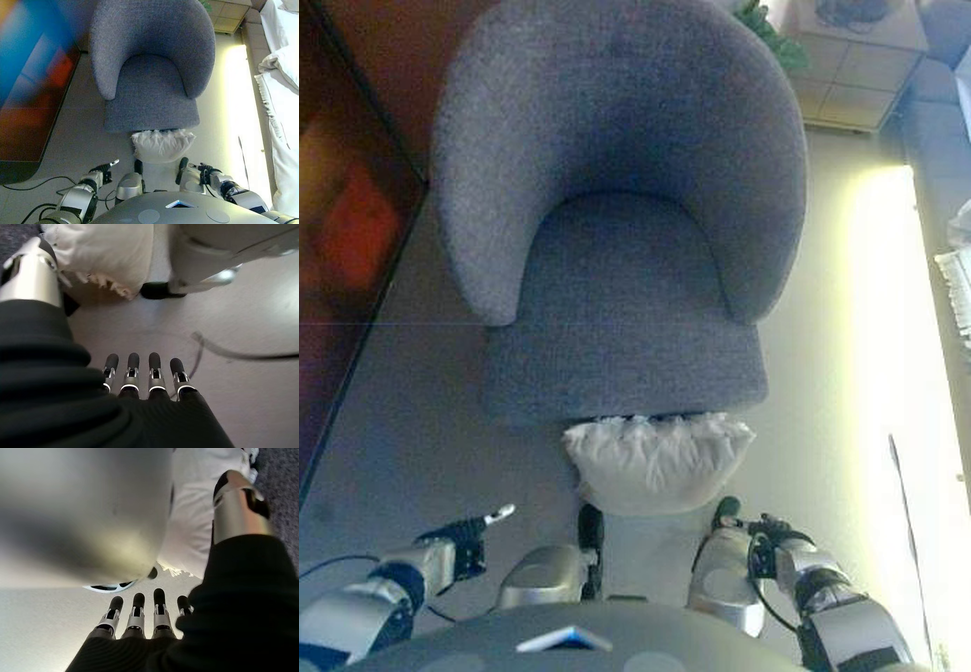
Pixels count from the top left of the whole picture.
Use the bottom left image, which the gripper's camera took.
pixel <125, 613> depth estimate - 63 centimetres
